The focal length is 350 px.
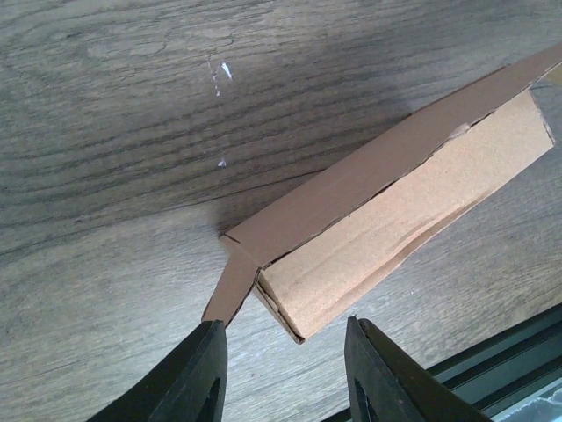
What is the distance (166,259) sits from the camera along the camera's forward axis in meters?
0.225

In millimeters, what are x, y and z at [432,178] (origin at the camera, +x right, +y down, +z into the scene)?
(73, -18, 168)

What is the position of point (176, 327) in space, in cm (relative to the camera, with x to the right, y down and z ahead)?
(-7.2, 7.5, 22.6)

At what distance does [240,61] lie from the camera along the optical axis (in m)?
0.237

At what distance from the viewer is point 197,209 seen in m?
0.230

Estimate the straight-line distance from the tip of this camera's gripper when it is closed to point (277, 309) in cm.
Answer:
5.4

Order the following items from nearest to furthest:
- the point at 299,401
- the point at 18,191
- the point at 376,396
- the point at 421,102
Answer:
the point at 376,396 → the point at 18,191 → the point at 299,401 → the point at 421,102

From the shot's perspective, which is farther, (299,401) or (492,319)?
(492,319)

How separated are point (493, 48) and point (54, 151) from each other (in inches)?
13.73

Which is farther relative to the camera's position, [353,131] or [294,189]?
[353,131]

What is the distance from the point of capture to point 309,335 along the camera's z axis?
0.500 feet

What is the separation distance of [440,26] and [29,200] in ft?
1.067

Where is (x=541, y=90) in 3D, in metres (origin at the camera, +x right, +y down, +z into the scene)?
(0.232, -0.111, 0.307)

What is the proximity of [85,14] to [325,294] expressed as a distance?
0.728ft

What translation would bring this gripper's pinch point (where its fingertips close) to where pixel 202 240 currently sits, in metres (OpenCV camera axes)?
(-0.056, -0.017, 0.136)

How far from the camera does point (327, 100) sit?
25.4 centimetres

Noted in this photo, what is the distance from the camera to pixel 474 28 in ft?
0.946

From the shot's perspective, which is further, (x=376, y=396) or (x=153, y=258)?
(x=153, y=258)

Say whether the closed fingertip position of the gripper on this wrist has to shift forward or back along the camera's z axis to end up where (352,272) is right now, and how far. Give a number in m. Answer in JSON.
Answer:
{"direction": "forward", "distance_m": 0.062}

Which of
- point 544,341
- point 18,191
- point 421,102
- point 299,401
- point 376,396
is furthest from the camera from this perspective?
point 544,341

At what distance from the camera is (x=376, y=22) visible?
26.4 centimetres

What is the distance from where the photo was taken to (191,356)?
71 mm

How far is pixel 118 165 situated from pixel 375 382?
0.202 meters

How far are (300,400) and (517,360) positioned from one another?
7.86 inches

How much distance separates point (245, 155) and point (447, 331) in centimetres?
21.7

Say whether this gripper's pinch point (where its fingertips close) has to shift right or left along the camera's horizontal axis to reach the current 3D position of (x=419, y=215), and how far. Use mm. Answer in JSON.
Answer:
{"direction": "right", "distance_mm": 65}

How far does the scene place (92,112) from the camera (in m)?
0.213
